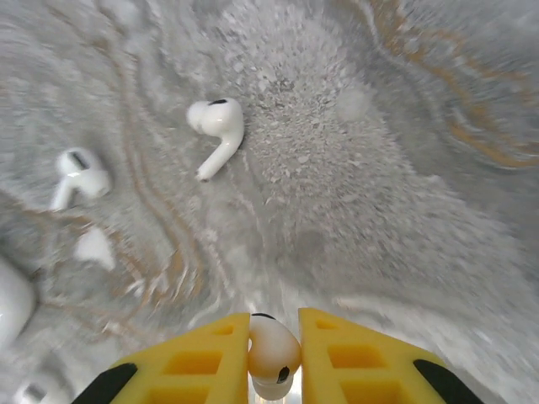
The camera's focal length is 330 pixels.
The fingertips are 37 mm off the countertop.
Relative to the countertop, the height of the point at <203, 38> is 0 mm.
